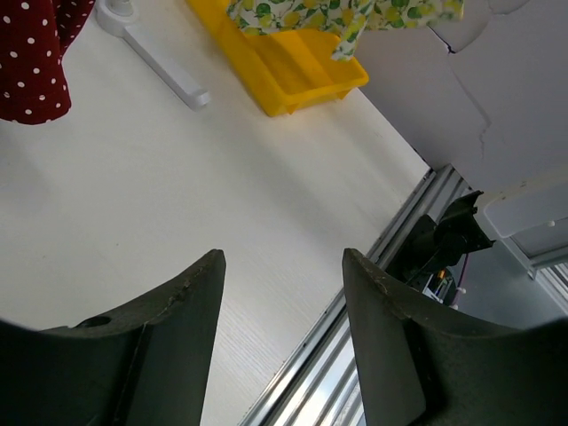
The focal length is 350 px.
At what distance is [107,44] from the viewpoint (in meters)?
0.499

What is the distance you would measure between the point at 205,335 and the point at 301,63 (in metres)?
0.675

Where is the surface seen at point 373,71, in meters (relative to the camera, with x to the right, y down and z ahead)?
(0.202, -0.324, 0.793)

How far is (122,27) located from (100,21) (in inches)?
1.22

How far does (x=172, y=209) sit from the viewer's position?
1.420ft

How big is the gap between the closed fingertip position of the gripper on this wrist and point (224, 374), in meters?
0.287

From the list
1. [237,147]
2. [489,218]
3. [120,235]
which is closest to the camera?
[120,235]

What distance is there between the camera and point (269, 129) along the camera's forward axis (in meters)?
0.575

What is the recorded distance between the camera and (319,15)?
542 mm

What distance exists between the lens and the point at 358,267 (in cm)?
11.8

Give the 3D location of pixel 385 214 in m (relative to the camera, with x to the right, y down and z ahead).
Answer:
(0.180, 0.004, 0.619)

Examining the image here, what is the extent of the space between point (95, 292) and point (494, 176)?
2.579ft

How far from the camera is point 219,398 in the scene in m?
0.365

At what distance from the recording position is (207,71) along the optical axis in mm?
566

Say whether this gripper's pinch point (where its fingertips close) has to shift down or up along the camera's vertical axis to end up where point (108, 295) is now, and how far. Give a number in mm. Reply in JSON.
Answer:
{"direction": "down", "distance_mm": 69}

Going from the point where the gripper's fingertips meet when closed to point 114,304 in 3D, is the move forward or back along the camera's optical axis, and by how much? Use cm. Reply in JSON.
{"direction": "forward", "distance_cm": 20.7}

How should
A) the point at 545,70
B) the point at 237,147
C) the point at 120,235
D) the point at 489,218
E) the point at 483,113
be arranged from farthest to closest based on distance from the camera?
1. the point at 483,113
2. the point at 545,70
3. the point at 237,147
4. the point at 489,218
5. the point at 120,235

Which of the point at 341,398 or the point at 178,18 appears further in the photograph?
the point at 178,18

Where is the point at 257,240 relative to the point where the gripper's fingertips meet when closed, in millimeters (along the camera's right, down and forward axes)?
(-36, 20, 322)

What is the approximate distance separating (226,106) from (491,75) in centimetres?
51.3

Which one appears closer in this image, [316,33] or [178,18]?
[178,18]

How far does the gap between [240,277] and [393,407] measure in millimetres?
366

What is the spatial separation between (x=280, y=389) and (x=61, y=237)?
29.5 cm

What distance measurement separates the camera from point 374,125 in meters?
0.725

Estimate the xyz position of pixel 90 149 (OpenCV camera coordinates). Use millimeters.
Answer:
(-238, -76, 417)

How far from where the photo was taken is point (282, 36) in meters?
0.704

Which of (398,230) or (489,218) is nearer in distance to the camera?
(489,218)
